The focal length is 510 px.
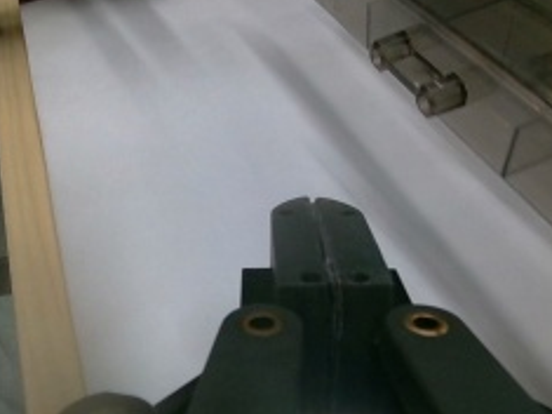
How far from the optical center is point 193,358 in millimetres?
148

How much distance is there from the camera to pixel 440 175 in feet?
0.613

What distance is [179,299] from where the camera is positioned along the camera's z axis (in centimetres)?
16.2

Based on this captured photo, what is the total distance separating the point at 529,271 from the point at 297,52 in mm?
146

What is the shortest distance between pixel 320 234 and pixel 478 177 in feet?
0.372

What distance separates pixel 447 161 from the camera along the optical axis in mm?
191

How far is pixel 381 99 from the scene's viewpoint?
21.8cm

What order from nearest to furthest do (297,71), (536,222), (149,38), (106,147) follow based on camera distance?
(536,222) < (106,147) < (297,71) < (149,38)

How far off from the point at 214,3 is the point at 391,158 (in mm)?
153

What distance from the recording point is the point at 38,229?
20.7 centimetres

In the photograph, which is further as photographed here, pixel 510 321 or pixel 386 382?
pixel 510 321

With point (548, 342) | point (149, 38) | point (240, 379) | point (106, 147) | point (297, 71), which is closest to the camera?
point (240, 379)

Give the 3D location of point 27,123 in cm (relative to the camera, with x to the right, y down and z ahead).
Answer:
(-12.6, -4.2, 25.5)

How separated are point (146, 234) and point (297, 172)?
60 millimetres

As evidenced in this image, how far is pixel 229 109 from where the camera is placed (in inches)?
8.75

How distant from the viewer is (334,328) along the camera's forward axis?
7.8cm

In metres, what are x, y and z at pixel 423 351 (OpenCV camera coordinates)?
(0.018, 0.018, 0.064)

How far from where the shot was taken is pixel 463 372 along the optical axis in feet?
0.197

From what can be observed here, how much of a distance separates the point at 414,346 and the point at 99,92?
8.37 inches

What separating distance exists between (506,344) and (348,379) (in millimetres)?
85

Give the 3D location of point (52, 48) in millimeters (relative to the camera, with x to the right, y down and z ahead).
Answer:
(-119, -85, 270)

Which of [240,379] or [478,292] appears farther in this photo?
[478,292]

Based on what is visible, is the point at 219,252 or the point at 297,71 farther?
the point at 297,71
